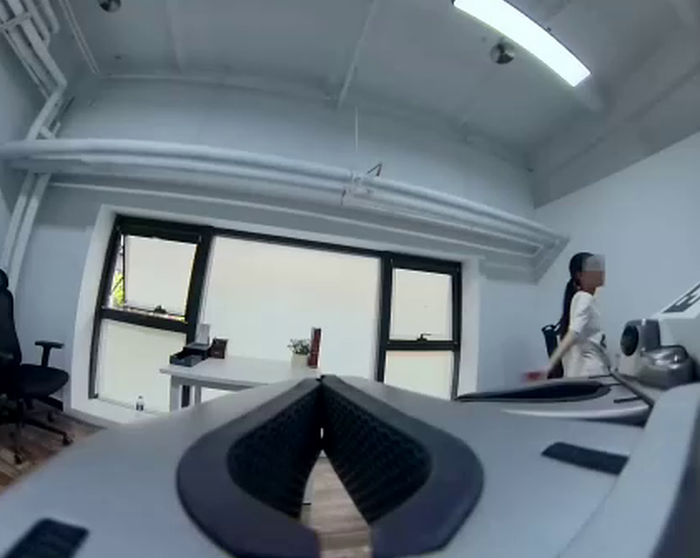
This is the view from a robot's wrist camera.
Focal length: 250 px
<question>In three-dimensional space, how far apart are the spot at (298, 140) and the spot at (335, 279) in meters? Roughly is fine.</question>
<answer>1.3 meters</answer>
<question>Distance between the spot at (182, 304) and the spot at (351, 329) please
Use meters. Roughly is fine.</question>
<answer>1.6 meters</answer>
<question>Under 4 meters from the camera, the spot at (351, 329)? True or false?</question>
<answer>true</answer>
